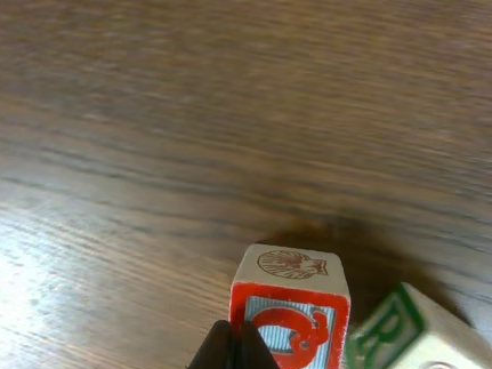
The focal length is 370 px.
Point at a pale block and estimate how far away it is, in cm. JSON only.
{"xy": [290, 296], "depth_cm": 9.1}
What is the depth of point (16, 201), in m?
0.136
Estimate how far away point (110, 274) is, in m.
0.136
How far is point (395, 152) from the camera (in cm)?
10.9
